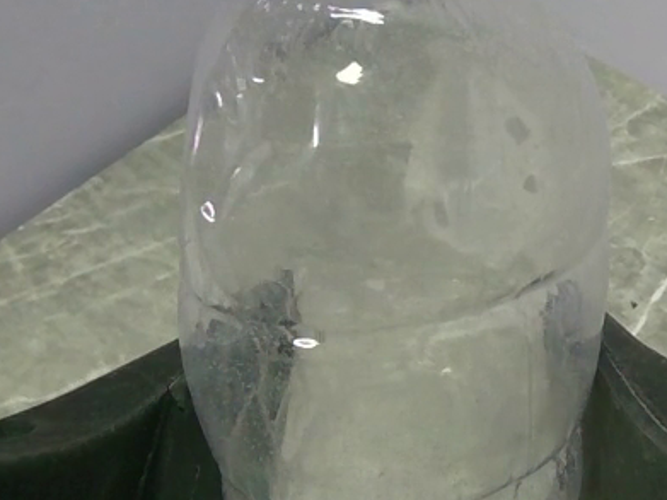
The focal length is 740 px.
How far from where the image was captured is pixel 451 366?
7.8cm

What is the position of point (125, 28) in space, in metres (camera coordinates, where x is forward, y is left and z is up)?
(0.699, 0.187, 0.203)

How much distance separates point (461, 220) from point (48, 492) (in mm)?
44

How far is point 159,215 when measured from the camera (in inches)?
27.47

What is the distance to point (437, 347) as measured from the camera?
0.08 meters

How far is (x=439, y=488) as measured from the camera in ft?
0.26

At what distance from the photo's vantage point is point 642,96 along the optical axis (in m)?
0.67

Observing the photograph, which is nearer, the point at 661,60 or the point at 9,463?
the point at 9,463

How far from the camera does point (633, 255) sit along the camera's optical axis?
580mm

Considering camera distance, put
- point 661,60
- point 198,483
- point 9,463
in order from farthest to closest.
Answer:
point 661,60 → point 198,483 → point 9,463

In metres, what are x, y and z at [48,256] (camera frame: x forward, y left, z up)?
(0.693, 0.245, -0.004)

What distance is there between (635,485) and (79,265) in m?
0.65

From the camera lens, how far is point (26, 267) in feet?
2.27

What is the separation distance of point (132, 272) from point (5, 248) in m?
0.13

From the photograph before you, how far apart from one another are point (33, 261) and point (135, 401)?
0.65 meters

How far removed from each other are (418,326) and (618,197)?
23.27 inches

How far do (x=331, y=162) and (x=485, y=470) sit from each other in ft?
0.12

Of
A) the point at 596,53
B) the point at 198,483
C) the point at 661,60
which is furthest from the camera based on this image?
the point at 596,53

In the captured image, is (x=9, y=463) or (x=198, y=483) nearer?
(x=9, y=463)

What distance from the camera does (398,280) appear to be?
7.7 cm

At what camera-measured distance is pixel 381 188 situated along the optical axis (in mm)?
78

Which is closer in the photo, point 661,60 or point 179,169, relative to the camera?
point 661,60

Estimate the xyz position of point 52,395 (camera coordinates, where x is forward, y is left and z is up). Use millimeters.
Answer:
(614, 212, -110)
